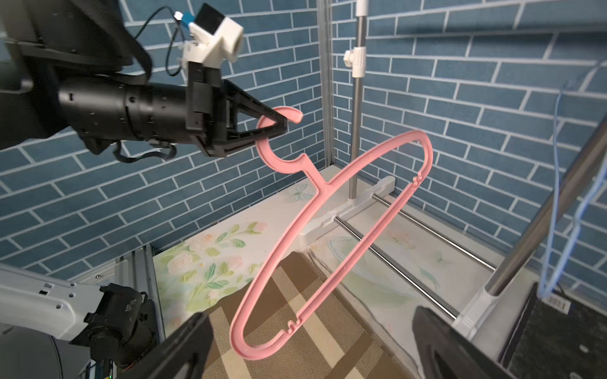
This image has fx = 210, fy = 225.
gripper centering move for the brown plaid scarf: 1.9 inches right; 12.5 inches down
the brown plaid scarf forward separation from the fingertips along the gripper's axis: 6.7 inches
forward gap from the gripper tips along the gripper's axis to the pink hook: 6.7 inches
